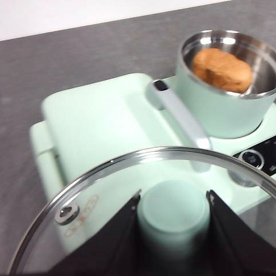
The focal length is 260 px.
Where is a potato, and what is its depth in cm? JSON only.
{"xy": [221, 69], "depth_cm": 37.8}
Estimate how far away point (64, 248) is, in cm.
14.5
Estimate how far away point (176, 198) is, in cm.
10.7
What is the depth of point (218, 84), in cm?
38.1
